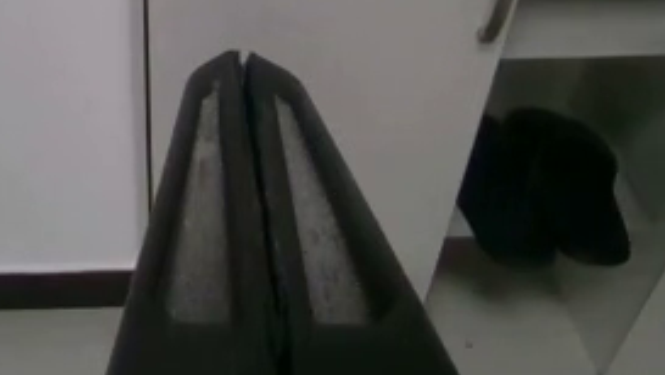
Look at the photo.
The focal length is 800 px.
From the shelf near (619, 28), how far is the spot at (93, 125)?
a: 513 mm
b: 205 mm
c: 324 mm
a
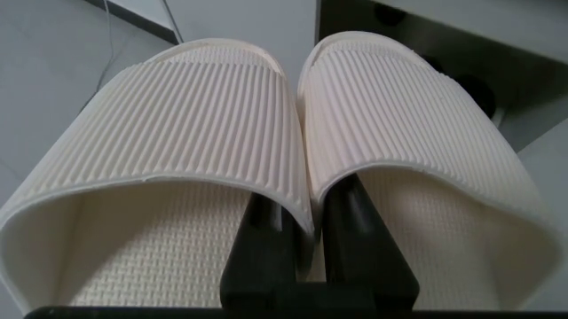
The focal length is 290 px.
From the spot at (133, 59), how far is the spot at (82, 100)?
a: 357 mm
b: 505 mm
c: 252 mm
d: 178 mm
c
